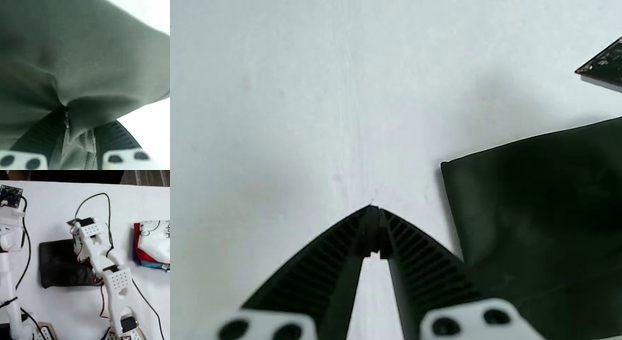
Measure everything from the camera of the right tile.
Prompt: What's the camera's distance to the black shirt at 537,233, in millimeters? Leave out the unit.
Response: 258

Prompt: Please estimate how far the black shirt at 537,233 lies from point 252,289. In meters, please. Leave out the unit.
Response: 0.254

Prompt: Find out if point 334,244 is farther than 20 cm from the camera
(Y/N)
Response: N

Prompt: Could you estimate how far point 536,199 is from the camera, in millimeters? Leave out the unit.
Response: 262

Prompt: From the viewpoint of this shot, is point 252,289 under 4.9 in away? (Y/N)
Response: N

